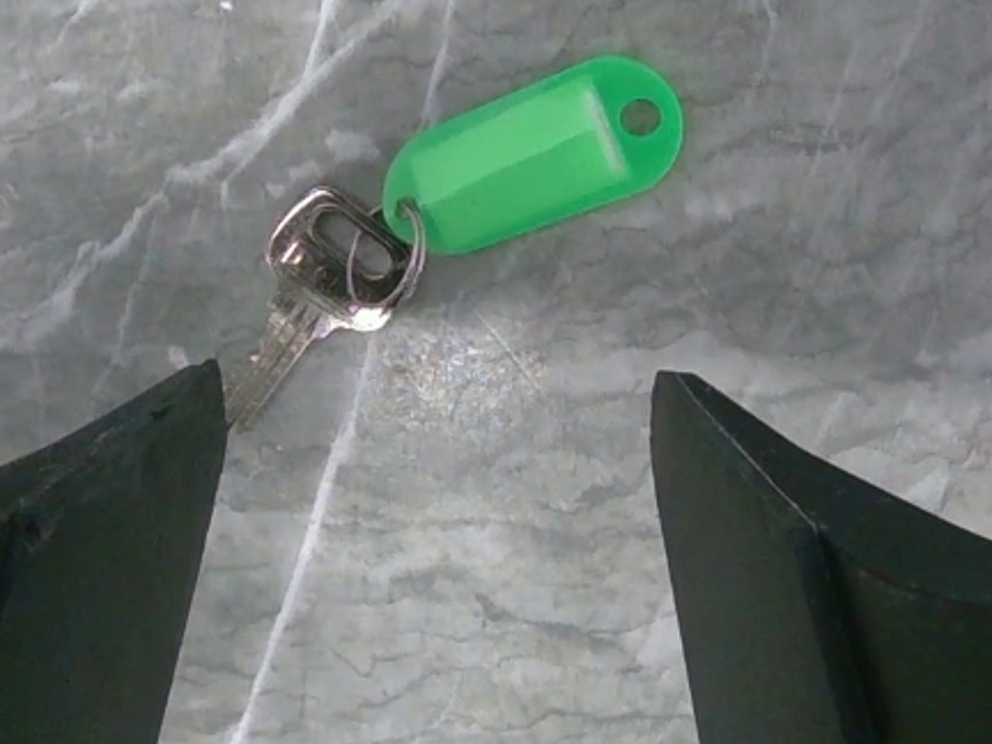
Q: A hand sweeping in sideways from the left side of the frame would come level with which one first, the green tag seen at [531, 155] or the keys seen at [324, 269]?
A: The keys
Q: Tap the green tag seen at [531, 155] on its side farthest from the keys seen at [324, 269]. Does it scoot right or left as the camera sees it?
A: Left
